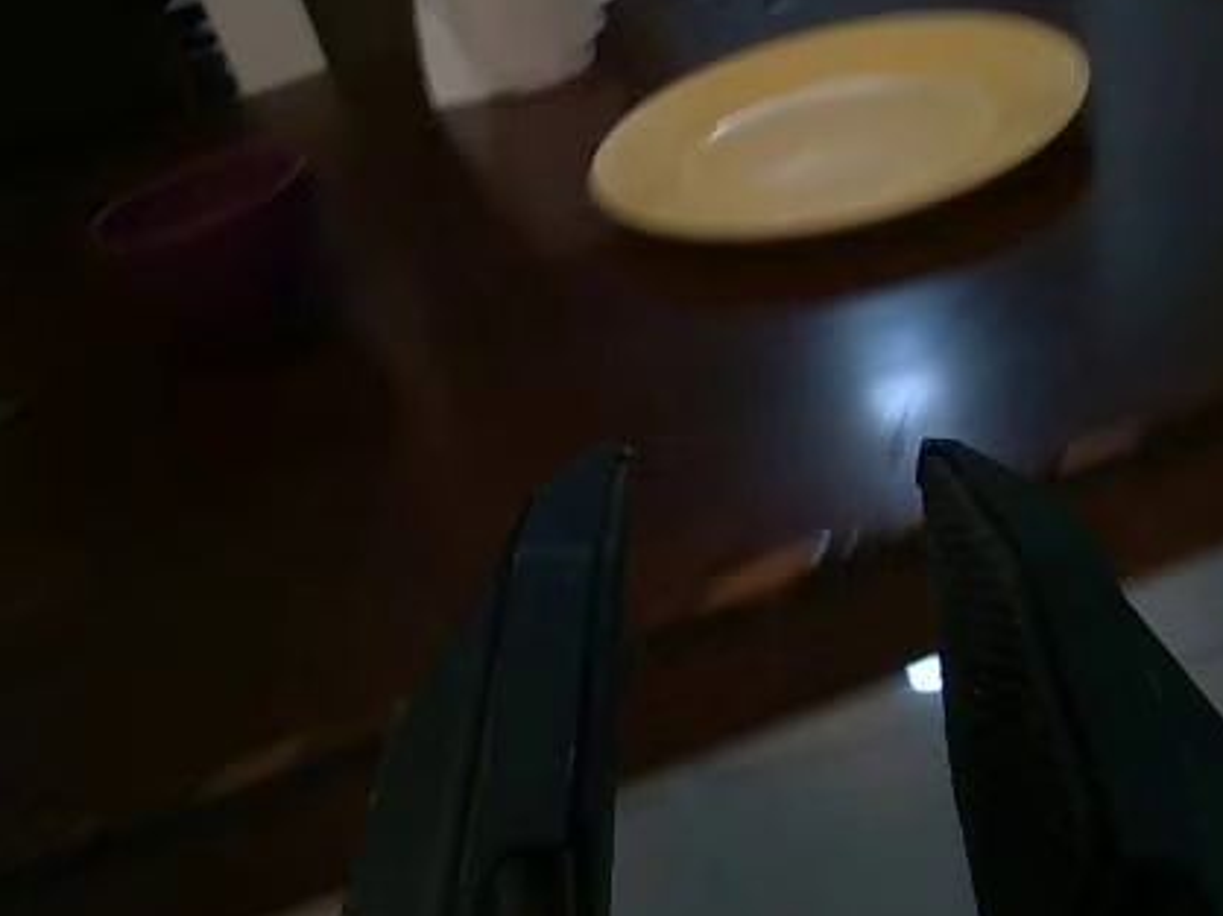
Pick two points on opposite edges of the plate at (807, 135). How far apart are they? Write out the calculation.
Real size ≈ 19.1 cm
Endpoints: (593, 189), (1087, 66)
Apparent size = sqrt((1087 - 593)^2 + (189 - 66)^2) = 509 px
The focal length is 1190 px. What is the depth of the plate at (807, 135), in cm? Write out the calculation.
Depth = focal length * real size / apparent size = 1190 * 19.1 / 509 = 44.7 cm
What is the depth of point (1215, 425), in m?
0.290
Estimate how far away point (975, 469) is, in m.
0.099
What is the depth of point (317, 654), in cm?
30.2
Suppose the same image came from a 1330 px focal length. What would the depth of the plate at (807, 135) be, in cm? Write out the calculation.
Depth = focal length * real size / apparent size = 1330 * 19.1 / 509 = 49.9 cm
